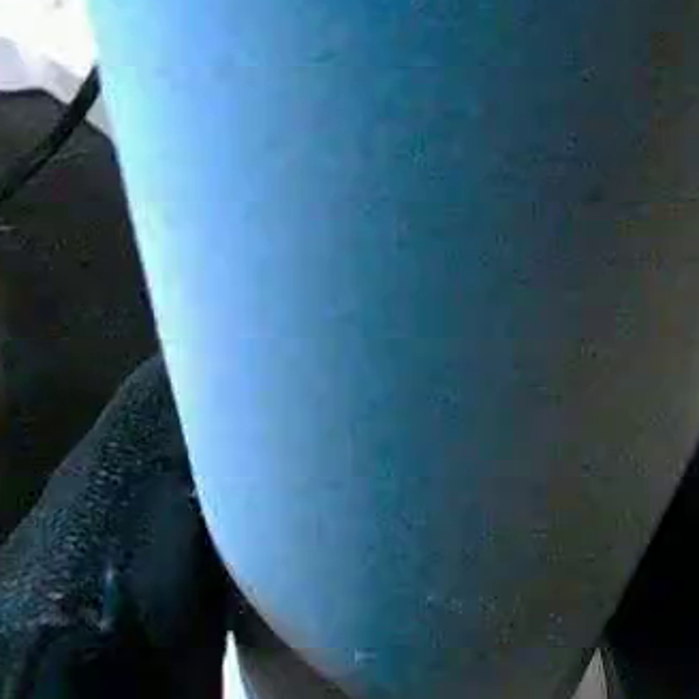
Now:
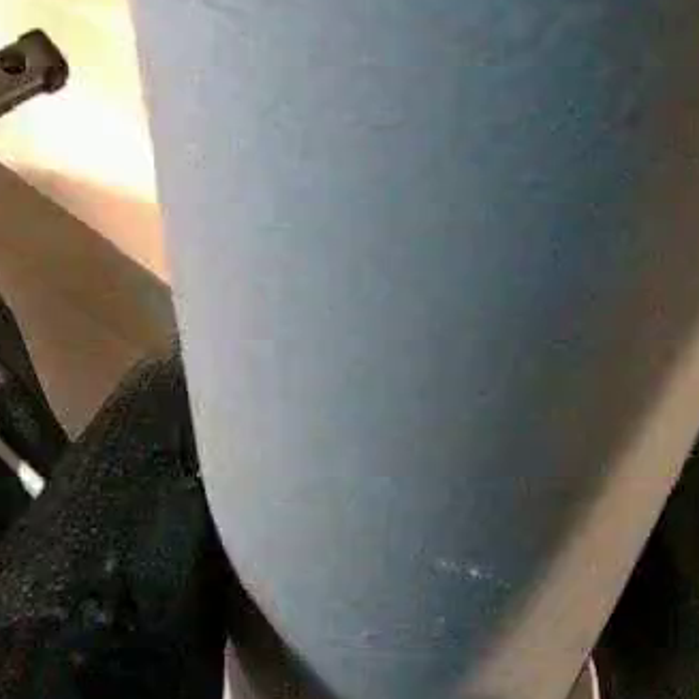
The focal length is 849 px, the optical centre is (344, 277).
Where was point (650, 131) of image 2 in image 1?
on the gripper
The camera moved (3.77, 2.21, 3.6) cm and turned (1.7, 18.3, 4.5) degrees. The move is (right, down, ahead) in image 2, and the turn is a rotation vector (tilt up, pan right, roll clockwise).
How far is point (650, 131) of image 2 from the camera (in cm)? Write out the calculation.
Match in image 1: it moves with the camera, so can't triangulate
Estimated depth ≈ 4.2 cm
